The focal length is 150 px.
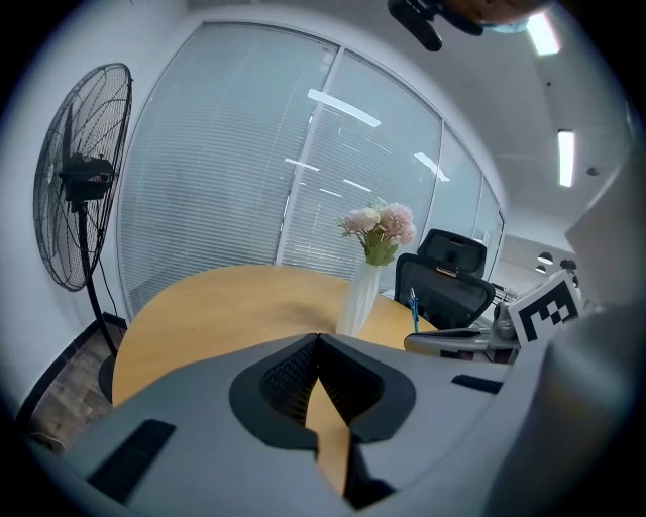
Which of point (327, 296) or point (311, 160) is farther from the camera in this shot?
point (311, 160)

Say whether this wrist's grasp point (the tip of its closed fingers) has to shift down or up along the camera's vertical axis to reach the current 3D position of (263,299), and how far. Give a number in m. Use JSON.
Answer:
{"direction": "down", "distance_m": 0.079}

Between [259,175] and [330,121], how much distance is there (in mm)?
537

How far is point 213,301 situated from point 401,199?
4.099 feet

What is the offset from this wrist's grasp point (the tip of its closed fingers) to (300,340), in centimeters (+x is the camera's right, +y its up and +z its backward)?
(-2.3, -0.1, 1.6)

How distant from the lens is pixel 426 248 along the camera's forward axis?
71.0 centimetres

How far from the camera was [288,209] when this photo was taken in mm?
811

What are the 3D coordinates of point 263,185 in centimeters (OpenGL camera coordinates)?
(-31.3, 39.5, -74.1)

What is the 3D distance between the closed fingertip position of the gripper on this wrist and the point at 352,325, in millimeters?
271

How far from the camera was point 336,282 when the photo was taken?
83.5 cm

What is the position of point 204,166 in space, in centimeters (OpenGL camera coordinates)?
(-62.1, 48.9, -60.9)

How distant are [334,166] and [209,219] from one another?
76.8cm

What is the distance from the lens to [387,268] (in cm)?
113.0

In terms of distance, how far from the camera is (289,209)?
2.665 feet

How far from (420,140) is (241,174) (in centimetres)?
137.2

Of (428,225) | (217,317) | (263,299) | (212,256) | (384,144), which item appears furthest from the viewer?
(428,225)

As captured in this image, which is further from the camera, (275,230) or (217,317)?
(275,230)

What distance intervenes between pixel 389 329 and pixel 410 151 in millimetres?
1261

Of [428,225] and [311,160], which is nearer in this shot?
[311,160]

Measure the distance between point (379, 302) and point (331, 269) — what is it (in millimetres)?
389

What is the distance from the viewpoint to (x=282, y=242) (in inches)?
33.36

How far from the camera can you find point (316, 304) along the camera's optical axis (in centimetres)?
53.2

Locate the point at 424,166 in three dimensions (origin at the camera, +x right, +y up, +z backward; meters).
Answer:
(0.852, 0.778, -1.020)

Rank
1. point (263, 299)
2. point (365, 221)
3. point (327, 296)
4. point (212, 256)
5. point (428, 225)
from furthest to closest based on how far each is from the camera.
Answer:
point (428, 225) > point (212, 256) > point (327, 296) > point (263, 299) > point (365, 221)

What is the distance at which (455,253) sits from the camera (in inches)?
21.84

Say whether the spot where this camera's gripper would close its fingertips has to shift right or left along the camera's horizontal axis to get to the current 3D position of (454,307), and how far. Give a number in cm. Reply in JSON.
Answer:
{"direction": "right", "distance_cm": 64.4}

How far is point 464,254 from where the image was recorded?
20.85 inches
